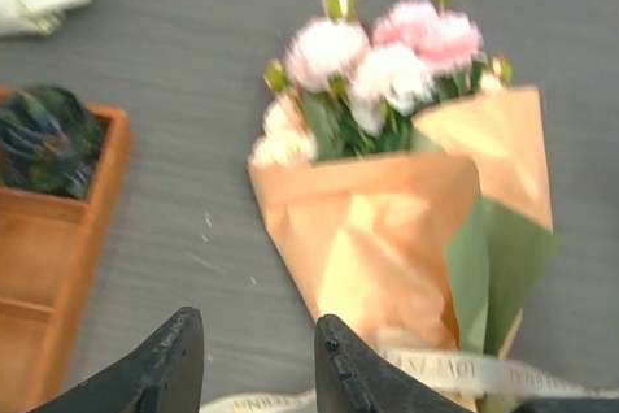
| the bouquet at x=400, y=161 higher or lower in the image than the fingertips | higher |
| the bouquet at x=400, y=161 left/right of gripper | right |
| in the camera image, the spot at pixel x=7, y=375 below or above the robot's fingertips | below |
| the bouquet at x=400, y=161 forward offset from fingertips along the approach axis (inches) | 9.1 |
